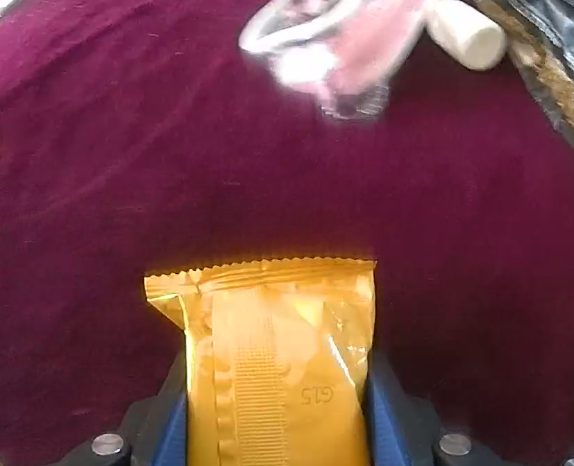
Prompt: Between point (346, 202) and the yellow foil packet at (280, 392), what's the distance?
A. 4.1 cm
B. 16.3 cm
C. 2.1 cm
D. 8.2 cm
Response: D. 8.2 cm

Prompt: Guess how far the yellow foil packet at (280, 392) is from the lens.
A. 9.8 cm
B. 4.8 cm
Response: A. 9.8 cm

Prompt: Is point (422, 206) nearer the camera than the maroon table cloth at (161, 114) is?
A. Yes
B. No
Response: A. Yes

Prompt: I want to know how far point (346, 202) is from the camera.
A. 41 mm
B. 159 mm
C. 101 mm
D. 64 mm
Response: B. 159 mm

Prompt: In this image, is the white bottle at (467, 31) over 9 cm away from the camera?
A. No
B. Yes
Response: B. Yes

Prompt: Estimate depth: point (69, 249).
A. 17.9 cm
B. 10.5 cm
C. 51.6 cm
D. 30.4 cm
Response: A. 17.9 cm

